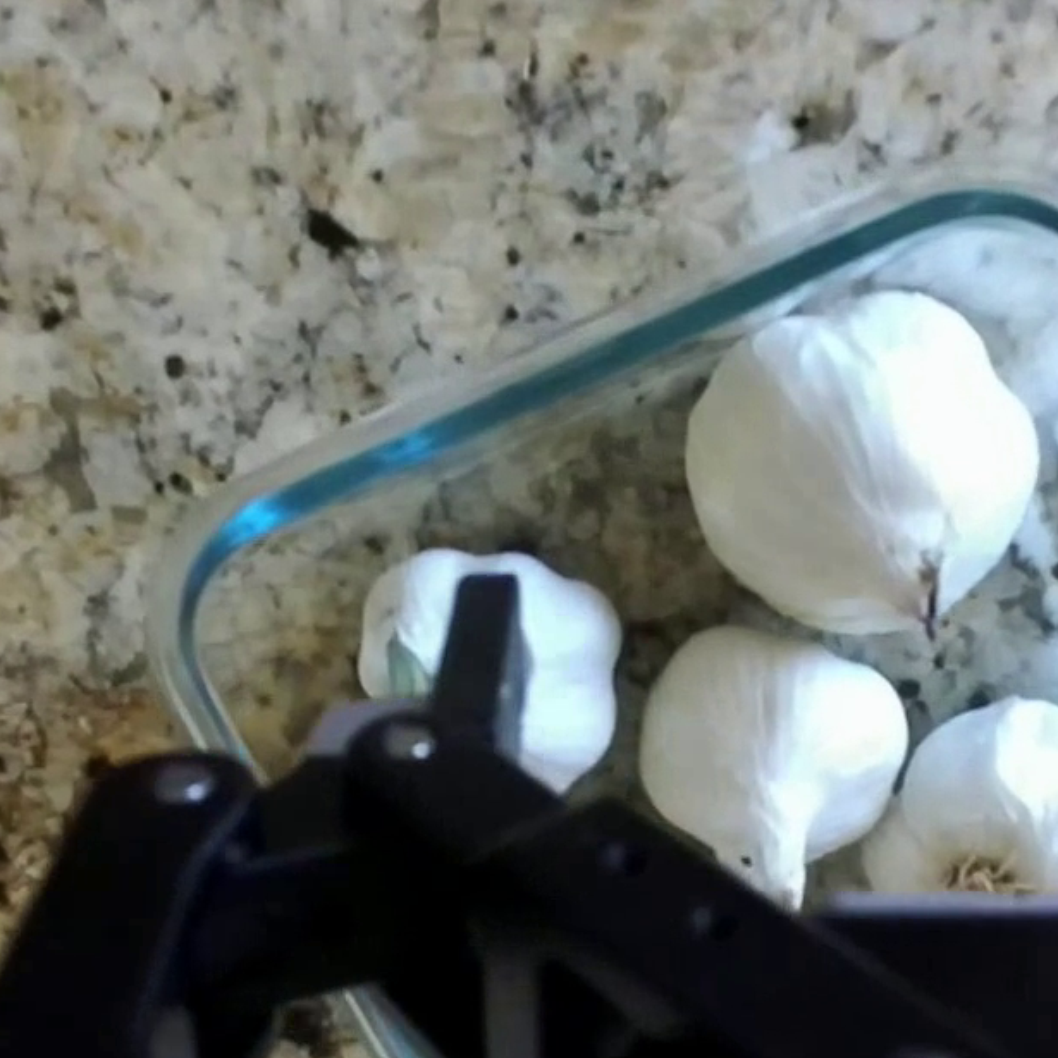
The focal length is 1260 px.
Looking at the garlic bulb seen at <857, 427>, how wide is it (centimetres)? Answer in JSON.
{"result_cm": 6}
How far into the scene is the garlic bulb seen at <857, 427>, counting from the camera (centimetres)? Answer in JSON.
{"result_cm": 20}
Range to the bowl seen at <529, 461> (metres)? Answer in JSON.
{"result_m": 0.25}
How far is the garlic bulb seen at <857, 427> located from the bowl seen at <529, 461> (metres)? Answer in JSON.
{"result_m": 0.07}
